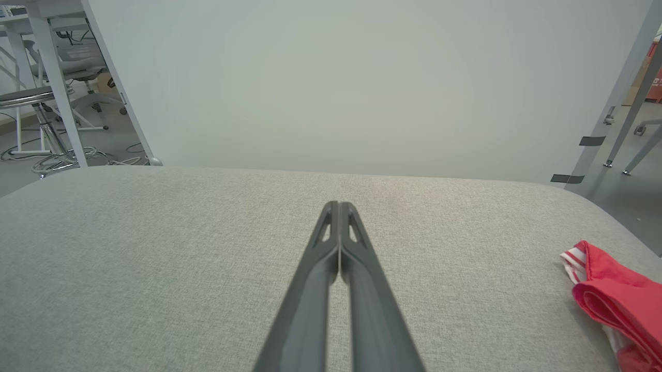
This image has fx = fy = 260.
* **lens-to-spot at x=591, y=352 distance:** 7.5in.
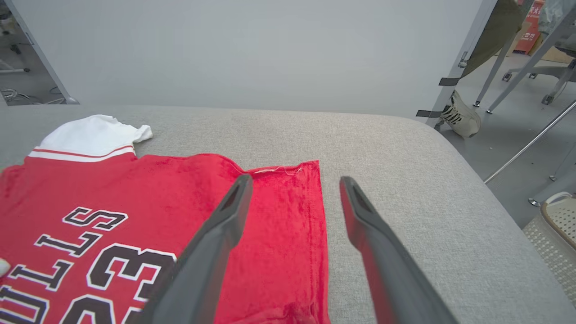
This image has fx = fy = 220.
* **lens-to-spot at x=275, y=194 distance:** 10.5in.
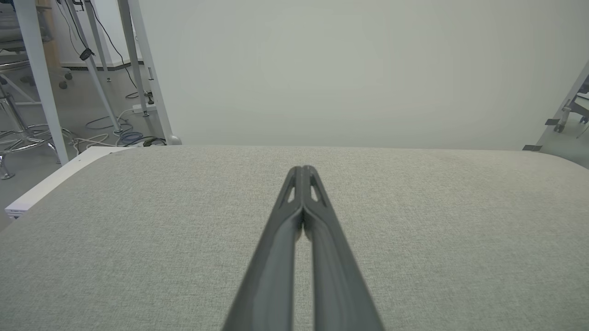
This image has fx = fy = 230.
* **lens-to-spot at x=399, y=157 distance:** 17.3in.
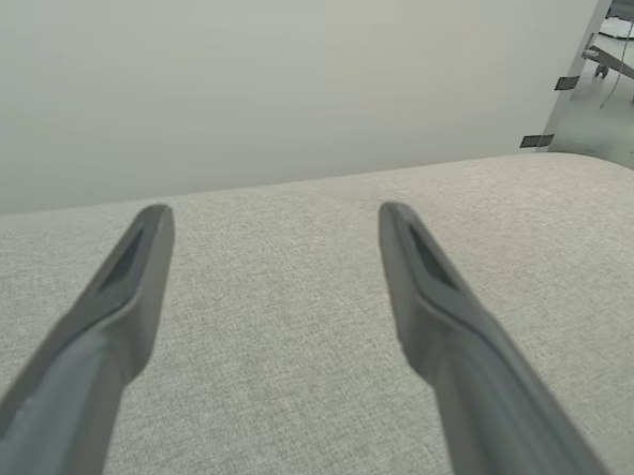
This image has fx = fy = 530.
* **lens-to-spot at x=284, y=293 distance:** 11.4in.
